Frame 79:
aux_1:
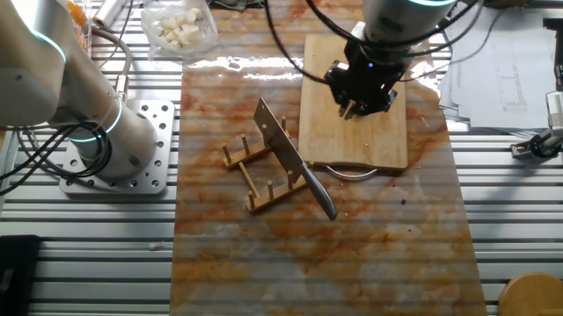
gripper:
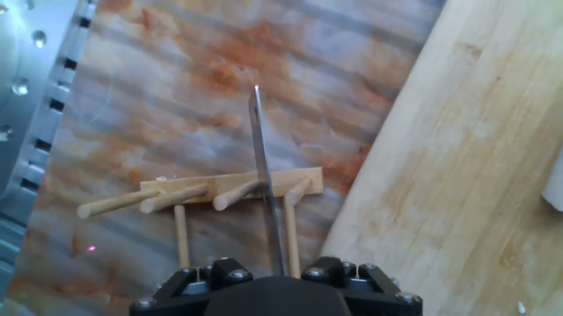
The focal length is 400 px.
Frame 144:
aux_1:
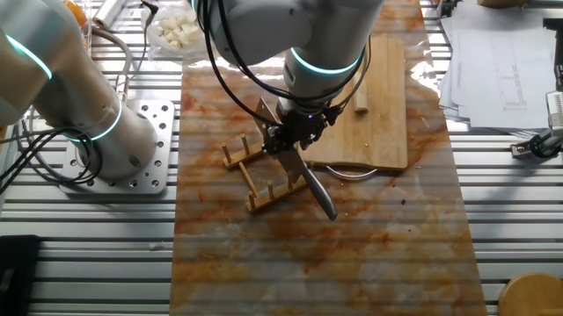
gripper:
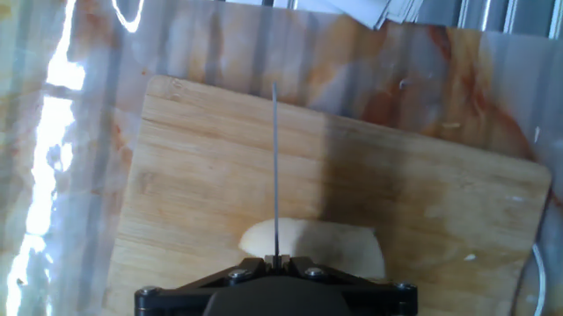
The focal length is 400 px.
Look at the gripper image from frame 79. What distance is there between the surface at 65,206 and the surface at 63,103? Approximately 9.6 cm.
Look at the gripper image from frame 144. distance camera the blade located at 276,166 Estimated at 31.5 cm.
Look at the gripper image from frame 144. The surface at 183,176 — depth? Depth: 32.3 cm.
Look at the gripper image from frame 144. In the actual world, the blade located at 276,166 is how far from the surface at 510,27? Best guess: 23.1 cm.
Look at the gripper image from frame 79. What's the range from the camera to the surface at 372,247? Somewhere near 31.0 cm.
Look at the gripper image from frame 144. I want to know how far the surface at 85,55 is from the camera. It's about 33.4 cm away.
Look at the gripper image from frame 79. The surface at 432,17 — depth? 31.7 cm or so.
